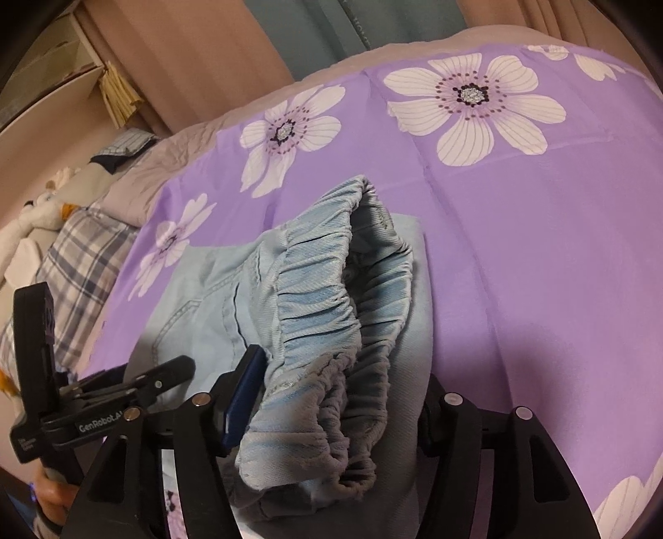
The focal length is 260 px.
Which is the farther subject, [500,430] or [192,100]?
[192,100]

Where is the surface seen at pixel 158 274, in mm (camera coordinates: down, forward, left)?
(-19, 389, 313)

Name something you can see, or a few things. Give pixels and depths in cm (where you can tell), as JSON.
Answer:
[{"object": "bunched elastic waistband", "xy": [327, 307], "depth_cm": 7.8}, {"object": "plaid pillow", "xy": [83, 249]}]

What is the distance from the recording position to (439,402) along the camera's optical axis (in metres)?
0.075

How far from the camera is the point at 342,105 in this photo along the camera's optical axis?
1.110 feet

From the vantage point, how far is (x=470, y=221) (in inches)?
6.24

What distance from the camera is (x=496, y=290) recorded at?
12.2 cm

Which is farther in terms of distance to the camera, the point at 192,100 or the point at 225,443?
the point at 192,100

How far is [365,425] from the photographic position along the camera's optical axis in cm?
7.4

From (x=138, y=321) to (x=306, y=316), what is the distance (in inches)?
15.45

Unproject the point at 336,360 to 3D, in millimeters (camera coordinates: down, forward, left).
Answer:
(22, 73, -2)

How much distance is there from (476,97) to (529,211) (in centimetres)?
22.9

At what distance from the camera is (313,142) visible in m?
0.354

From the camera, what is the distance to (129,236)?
0.595 metres

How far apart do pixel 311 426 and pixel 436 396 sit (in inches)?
1.90

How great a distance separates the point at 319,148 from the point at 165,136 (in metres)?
1.386

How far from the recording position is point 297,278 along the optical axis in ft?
0.273
